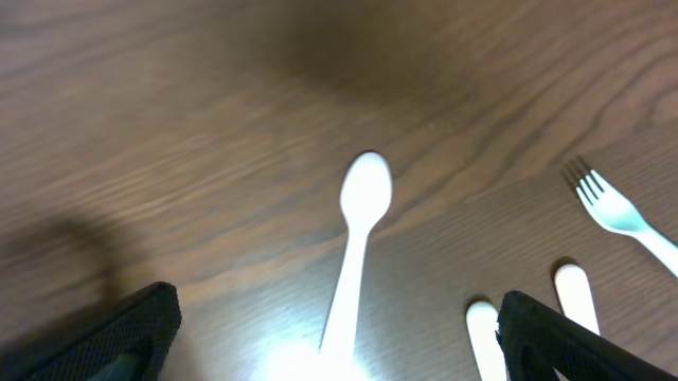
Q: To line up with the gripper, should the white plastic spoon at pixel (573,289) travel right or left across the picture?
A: Left
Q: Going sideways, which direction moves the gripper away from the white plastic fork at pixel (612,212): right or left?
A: Left
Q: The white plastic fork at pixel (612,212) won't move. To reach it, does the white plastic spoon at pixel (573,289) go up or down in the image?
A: Up
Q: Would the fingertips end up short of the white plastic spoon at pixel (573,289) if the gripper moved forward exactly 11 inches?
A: No
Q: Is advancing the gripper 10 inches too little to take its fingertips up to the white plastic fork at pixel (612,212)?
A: No
